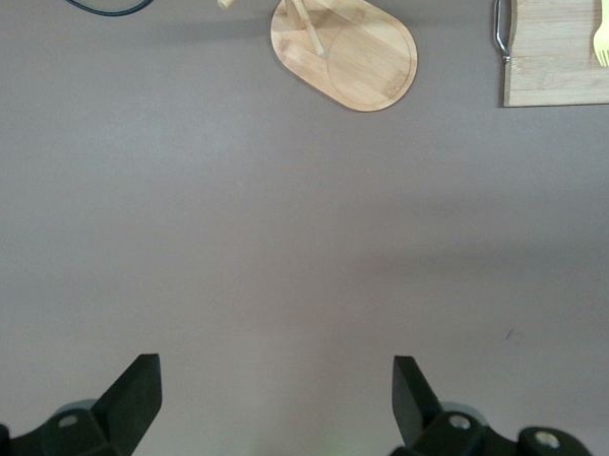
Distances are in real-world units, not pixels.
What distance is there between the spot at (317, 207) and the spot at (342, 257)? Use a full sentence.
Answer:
The spot at (342, 257) lies at a distance from the spot at (317, 207) of about 8.8 cm.
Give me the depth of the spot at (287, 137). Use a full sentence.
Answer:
Measured from the camera, the spot at (287, 137) is 59.5 cm away.
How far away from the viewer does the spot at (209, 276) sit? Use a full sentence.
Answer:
Along the camera's viewing axis, the spot at (209, 276) is 63.3 cm out.
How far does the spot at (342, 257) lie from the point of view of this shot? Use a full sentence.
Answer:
Relative to the camera, the spot at (342, 257) sits at a depth of 62.4 cm.
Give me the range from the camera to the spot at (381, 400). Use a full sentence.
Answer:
From where the picture was taken, the spot at (381, 400) is about 66.5 cm away.
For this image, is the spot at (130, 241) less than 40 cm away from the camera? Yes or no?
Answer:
no
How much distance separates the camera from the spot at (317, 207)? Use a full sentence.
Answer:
The picture puts the spot at (317, 207) at a depth of 61.2 cm.
